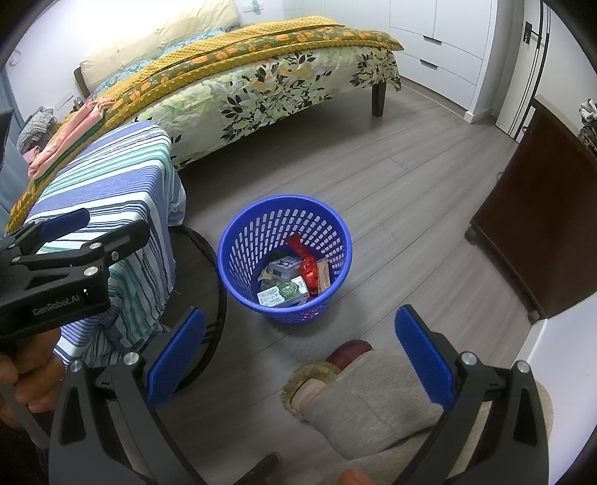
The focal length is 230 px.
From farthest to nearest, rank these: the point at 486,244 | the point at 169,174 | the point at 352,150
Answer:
the point at 352,150
the point at 486,244
the point at 169,174

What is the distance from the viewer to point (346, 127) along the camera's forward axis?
1031mm

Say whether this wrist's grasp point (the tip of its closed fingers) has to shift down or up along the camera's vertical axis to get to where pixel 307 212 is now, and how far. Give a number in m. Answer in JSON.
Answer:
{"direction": "up", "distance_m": 0.112}

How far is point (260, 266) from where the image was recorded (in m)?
0.62

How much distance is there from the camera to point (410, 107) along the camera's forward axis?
1158 mm

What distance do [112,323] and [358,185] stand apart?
2.758 ft

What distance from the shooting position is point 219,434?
45.3cm

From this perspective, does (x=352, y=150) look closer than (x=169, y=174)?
No

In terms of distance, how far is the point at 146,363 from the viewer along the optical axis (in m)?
0.06

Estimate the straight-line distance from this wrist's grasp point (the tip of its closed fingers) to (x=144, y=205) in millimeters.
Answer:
235

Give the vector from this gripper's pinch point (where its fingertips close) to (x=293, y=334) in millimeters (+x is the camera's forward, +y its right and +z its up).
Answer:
(461, -14, -201)

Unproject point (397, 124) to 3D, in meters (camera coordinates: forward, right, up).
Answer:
(1.045, 0.539, 0.670)

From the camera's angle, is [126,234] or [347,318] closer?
[126,234]

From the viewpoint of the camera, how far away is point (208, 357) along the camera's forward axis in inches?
21.85

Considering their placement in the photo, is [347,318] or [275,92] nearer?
[347,318]

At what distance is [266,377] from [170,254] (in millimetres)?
408

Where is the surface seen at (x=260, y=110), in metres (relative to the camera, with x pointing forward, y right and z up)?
(0.698, -0.134, 0.477)

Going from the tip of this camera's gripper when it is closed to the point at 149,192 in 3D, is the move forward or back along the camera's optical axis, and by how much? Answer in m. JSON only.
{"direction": "forward", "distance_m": 0.116}

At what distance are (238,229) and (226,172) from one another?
0.54 meters

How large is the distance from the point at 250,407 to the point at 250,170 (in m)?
0.86

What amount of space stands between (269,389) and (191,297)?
1.201ft

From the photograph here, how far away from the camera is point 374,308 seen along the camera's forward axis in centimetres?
60.4

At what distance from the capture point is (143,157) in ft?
0.95

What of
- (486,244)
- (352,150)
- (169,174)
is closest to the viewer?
(169,174)

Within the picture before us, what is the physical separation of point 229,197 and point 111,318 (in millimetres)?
686

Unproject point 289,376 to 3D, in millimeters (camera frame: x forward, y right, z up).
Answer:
(534, -24, -341)

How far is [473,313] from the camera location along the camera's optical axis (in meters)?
0.55
